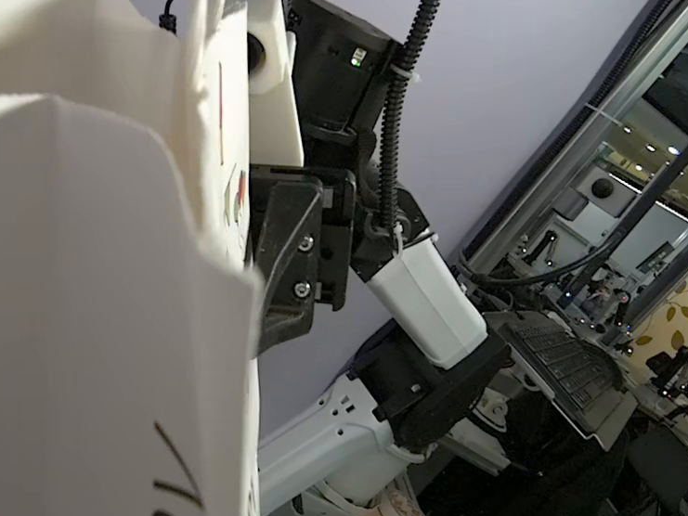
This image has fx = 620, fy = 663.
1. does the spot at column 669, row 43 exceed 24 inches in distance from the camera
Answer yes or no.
yes
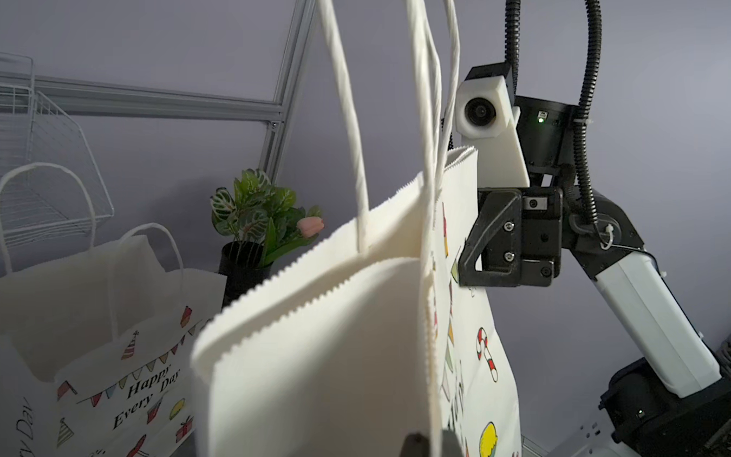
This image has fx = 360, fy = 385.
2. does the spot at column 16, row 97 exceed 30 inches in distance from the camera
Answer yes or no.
no
